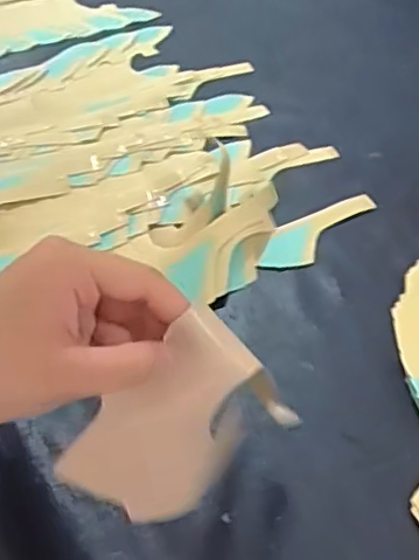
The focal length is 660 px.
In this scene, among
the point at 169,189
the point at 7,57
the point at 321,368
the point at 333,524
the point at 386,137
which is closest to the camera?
the point at 333,524

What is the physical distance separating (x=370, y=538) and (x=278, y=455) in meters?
0.07

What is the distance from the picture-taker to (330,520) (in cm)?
38.1

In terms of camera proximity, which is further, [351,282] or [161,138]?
[161,138]

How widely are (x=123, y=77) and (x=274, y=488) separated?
491 millimetres

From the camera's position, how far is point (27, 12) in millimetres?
818

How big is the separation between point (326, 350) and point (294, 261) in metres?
0.09

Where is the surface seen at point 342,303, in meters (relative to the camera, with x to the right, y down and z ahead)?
(0.101, 0.017, 0.502)

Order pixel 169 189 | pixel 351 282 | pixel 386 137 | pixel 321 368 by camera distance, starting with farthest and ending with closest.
pixel 386 137, pixel 169 189, pixel 351 282, pixel 321 368

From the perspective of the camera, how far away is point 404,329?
47.5cm

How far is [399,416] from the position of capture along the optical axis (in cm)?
43.1

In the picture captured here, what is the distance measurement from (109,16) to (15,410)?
675 millimetres

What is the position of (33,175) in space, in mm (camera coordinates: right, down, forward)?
(-153, -91, 572)

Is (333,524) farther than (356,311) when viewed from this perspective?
No

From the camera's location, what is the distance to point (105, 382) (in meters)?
0.26

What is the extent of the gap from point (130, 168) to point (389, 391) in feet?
1.00

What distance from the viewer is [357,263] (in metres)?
0.53

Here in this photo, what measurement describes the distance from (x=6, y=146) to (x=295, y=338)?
1.064 feet

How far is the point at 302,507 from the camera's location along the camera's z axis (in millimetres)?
387

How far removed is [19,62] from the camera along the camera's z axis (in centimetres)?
73.2

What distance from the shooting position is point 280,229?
554 mm

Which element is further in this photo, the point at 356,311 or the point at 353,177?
the point at 353,177

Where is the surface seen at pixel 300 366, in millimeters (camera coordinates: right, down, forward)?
(63, 59, 455)
